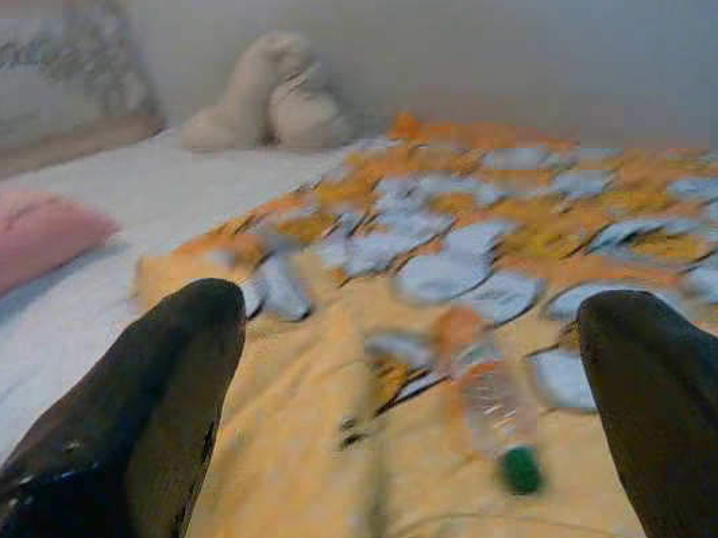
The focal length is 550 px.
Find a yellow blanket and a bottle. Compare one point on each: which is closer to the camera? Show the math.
Yellow blanket: at (342, 464), depth: about 37.1 cm
Bottle: at (494, 414), depth: about 43.1 cm
Depths: 37.1 < 43.1
Answer: yellow blanket
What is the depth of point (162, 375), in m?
0.068
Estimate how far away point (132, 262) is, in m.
0.805
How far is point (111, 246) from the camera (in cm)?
86.5
